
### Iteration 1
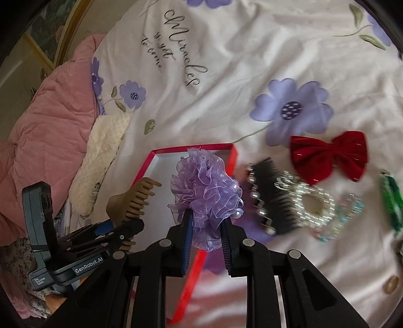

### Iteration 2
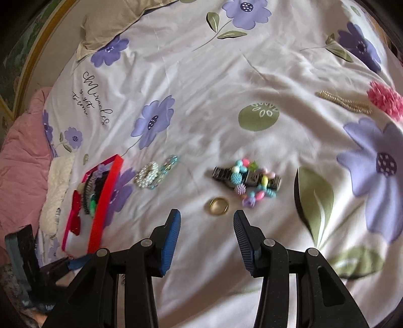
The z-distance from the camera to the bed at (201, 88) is 342 mm.
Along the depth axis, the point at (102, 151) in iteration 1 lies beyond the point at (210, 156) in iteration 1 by 379 mm.
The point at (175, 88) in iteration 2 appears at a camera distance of 394 mm.
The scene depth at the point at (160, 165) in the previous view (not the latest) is 345 mm.
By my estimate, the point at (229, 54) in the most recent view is 353 mm from the camera.
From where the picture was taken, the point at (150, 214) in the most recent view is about 221 mm away.
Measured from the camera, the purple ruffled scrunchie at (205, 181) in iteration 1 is 120 mm away.
